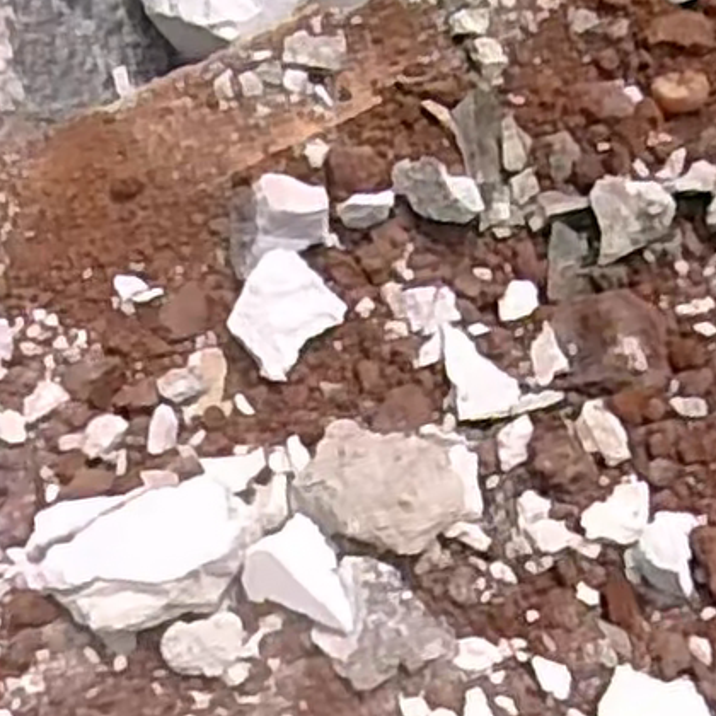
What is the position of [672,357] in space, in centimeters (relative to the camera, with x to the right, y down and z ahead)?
(21.5, -0.1, 78.1)

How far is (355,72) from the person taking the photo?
958 mm

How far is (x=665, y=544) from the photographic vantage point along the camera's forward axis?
0.708 meters

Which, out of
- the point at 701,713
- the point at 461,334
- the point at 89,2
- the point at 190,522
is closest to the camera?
the point at 701,713

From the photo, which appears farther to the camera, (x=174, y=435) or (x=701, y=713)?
(x=174, y=435)

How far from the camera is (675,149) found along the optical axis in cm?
89.2

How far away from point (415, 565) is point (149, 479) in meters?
0.194

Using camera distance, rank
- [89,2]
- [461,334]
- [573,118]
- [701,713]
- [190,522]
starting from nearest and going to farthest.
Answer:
[701,713], [190,522], [461,334], [573,118], [89,2]

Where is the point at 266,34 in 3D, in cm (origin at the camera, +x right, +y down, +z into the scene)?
(-7.9, -28.0, 97.3)

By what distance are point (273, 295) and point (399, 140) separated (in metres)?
0.203

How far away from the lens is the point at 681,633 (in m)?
0.695

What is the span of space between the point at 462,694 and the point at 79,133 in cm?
54.9

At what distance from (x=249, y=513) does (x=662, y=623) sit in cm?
26.3

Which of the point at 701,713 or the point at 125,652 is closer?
the point at 701,713

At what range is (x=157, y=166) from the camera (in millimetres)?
924

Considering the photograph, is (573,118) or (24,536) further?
(573,118)

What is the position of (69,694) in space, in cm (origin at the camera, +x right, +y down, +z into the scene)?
(-17.7, 20.6, 70.1)

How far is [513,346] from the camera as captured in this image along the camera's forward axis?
0.817 meters

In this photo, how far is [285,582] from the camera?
2.342 ft

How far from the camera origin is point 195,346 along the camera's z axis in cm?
86.3

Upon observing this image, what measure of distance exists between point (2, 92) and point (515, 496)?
0.588m

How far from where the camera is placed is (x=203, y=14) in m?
0.999

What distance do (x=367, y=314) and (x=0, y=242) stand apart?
29.3 cm
